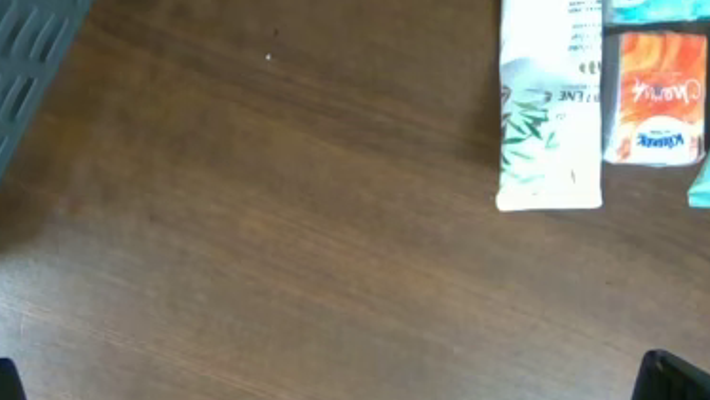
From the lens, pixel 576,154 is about 35 centimetres away.
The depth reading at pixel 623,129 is 36 centimetres.
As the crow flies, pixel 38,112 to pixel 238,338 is 19 centimetres.
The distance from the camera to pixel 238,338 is 39 centimetres.
